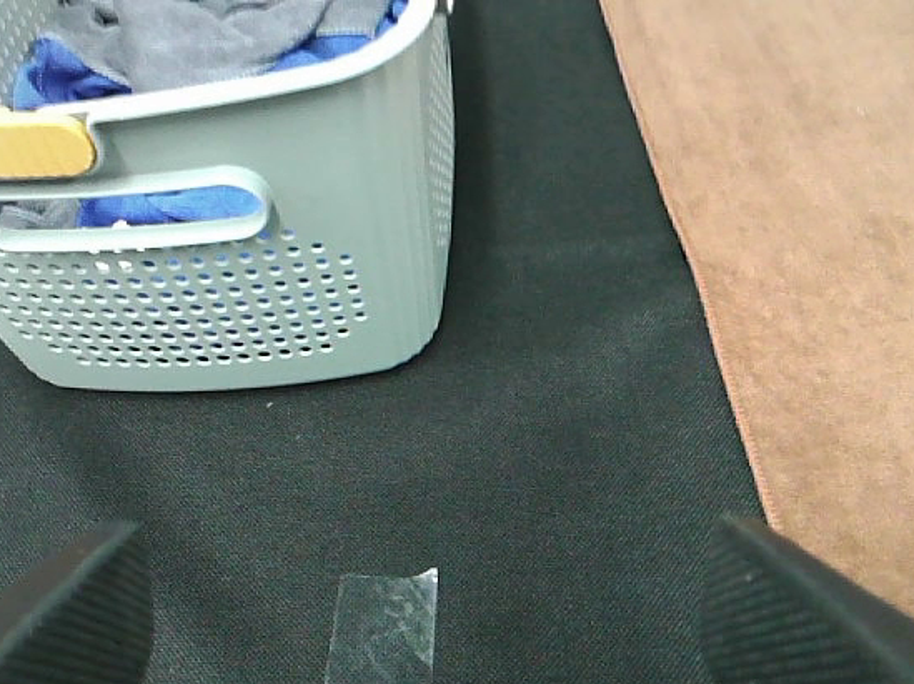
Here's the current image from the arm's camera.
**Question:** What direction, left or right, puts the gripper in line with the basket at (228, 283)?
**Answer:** Left.

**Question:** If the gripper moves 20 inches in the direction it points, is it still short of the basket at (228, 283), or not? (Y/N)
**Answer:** N.

